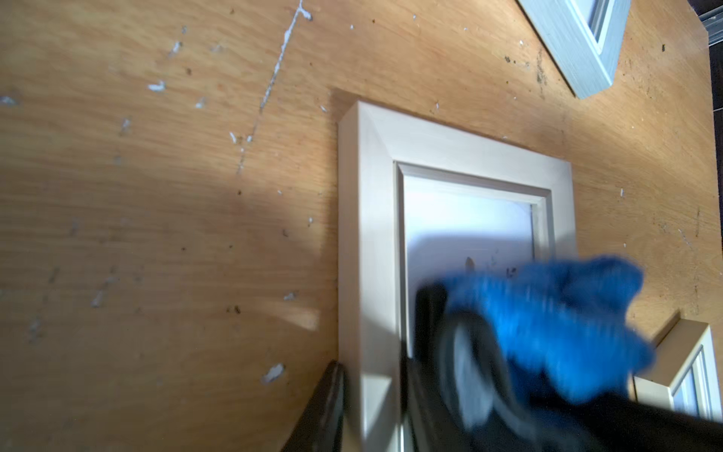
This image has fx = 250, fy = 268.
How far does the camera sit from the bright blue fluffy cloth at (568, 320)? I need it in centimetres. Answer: 9.2
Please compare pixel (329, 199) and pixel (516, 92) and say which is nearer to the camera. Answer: pixel (329, 199)
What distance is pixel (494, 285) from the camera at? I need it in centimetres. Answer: 9.8
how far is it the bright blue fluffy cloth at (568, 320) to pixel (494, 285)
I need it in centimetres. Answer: 2.7
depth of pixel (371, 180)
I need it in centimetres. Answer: 9.0
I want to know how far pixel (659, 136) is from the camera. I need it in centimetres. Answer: 29.0
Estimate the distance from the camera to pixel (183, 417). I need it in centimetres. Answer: 7.6
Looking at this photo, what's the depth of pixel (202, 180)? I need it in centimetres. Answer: 8.2
